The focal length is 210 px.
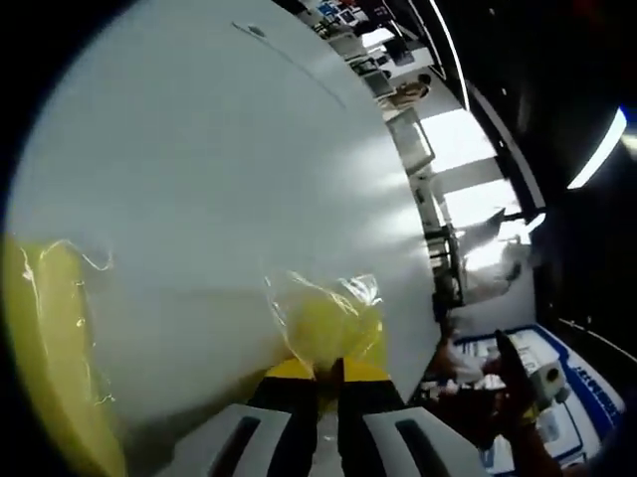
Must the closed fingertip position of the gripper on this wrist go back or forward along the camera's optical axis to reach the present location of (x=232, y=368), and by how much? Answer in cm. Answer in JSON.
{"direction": "back", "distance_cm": 3.2}

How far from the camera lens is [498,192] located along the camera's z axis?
3.016 m

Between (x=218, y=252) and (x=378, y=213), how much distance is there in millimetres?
275

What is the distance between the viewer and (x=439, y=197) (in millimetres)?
3756

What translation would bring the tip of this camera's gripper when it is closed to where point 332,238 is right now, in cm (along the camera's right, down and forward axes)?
(0.6, -6.7, 7.7)

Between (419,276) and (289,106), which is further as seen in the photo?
(419,276)

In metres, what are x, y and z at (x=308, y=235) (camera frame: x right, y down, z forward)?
(-0.017, -0.018, 0.172)

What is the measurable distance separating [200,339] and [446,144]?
5.062 metres

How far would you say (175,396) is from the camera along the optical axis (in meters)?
0.062

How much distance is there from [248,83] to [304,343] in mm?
228

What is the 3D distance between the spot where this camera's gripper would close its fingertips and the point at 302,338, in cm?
2.3

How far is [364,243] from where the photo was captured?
0.258 meters

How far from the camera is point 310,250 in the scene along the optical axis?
0.554 ft

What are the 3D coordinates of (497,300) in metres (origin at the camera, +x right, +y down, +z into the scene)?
(2.959, 0.773, 2.779)

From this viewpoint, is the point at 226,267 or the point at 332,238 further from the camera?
the point at 332,238

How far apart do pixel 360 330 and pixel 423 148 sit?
1.407 metres

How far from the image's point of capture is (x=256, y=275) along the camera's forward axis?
12.2cm

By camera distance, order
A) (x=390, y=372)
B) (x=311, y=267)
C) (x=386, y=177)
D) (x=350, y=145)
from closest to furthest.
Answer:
(x=311, y=267) < (x=390, y=372) < (x=350, y=145) < (x=386, y=177)

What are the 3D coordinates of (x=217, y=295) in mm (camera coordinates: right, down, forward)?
(-59, 20, 98)

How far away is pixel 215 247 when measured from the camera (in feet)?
0.338

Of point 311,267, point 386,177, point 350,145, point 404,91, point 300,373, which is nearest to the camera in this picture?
point 300,373

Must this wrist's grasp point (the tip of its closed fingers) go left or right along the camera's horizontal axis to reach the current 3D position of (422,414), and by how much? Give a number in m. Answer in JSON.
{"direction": "right", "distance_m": 0.033}

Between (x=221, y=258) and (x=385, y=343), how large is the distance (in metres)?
0.221

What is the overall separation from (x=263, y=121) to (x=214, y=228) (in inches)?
4.51

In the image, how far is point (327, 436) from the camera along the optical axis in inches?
5.00

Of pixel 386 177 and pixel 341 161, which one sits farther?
pixel 386 177

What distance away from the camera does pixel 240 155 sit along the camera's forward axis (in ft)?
0.420
